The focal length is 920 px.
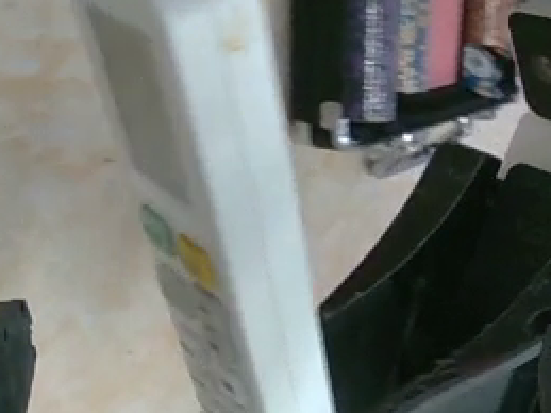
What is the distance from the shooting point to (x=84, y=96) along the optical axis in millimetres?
365

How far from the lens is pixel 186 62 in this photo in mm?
146

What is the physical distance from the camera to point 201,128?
6.04 inches

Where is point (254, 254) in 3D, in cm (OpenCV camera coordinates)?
(-0.4, 0.9, 17.5)

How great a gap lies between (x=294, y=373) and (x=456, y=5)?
476 mm

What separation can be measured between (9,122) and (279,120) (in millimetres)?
199

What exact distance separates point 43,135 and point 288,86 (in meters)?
0.179

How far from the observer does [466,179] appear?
28.6 cm

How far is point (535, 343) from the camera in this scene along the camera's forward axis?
233 millimetres

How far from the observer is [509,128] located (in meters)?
0.831

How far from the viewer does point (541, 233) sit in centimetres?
27.5

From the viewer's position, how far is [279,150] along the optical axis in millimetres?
166

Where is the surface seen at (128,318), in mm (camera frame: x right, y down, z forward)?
(-65, 50, 408)

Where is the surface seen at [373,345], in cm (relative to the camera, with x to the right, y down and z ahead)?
(2.9, 4.2, 27.5)

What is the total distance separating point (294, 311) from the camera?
19.0 cm
